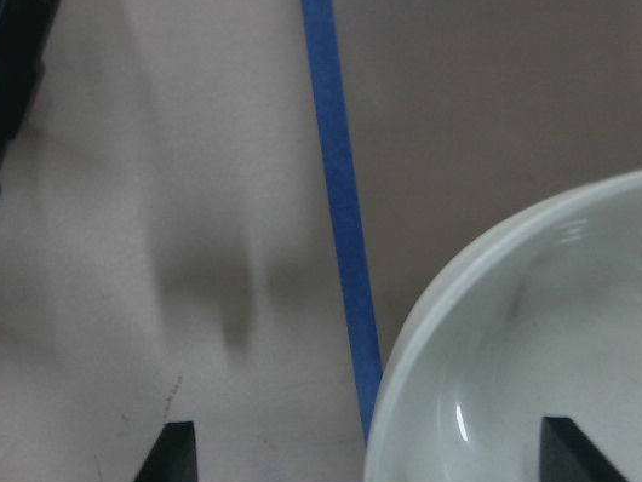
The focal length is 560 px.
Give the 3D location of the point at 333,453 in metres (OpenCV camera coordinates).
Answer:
(0.005, 0.076, 0.203)

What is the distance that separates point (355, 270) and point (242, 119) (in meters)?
0.06

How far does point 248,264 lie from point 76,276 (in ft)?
0.19

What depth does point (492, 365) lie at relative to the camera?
0.20m

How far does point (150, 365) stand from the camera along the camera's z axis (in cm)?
19.6

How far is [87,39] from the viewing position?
17.7 centimetres

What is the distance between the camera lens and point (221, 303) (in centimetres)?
19.3

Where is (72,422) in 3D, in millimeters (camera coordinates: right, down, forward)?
(-87, 64, 198)

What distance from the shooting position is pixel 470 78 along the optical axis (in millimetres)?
182

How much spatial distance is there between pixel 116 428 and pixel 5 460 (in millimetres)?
42

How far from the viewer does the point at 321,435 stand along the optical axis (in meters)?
0.20

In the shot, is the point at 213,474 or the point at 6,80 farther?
the point at 213,474

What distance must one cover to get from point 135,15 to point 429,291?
0.432 feet

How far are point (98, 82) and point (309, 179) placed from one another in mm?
74

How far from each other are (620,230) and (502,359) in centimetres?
6.0

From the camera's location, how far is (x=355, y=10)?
0.583 feet

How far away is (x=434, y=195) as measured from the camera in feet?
0.62

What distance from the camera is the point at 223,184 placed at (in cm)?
18.6

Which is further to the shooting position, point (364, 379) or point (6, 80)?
point (364, 379)

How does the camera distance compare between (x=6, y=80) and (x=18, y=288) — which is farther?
(x=18, y=288)

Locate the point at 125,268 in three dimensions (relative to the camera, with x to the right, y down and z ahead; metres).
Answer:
(-0.066, 0.009, 0.190)
